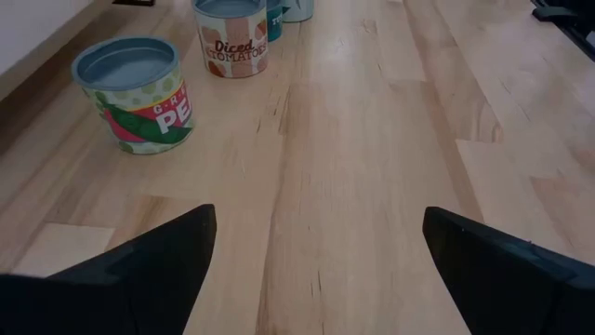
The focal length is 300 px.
Robot, how far forward along the gripper's pointing direction is the can at (126,74) from your fingertips? Measure in centimeters. Format: JSON
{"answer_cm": 11.7}
is the can at (126,74) left of the jaws
Format: JSON
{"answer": true}
How far is the can at (126,74) from the tool's pointing line, up or down, in the wrist camera image? Measure in centimeters. Format: JSON Use signs: + is up.
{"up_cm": 4.7}
